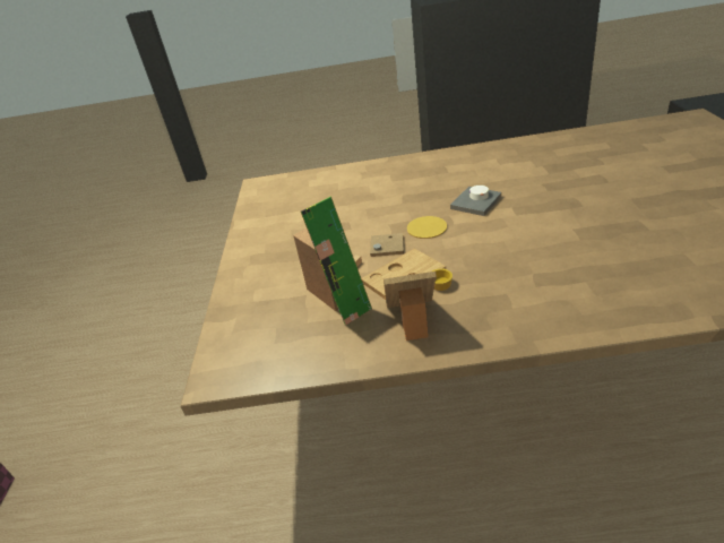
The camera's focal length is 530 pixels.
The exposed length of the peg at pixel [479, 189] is 0.02 m.
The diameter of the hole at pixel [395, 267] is 0.03 m.
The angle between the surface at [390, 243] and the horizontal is 1 deg.
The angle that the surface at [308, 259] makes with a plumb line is 0 deg.
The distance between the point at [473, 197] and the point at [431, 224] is 0.14 m.
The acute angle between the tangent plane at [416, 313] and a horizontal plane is 90 deg.
